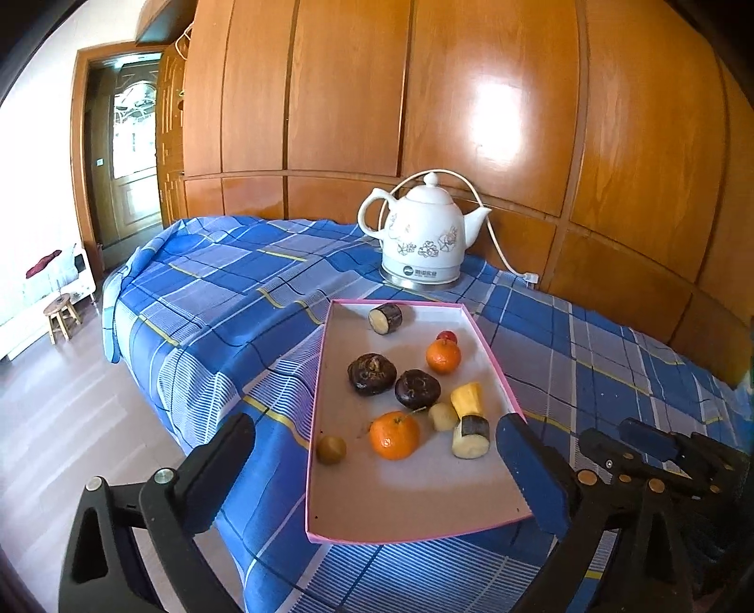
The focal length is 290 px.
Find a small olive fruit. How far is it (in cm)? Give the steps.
Position in the image: (331, 449)
Edges: (315, 450), (346, 450)
Apparent size = 346 - 315 = 31 px
Real size: about 2.4 cm
Distance from the camera = focal length * real size / apparent size = 290 * 2.4 / 31 = 22.5 cm
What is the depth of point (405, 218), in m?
0.45
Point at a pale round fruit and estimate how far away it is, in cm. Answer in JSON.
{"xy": [442, 416], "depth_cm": 24.1}
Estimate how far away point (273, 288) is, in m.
0.44
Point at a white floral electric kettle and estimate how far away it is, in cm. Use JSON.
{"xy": [422, 236], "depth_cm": 44.2}
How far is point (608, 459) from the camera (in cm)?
11.3
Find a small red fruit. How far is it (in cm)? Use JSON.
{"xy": [446, 336], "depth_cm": 34.4}
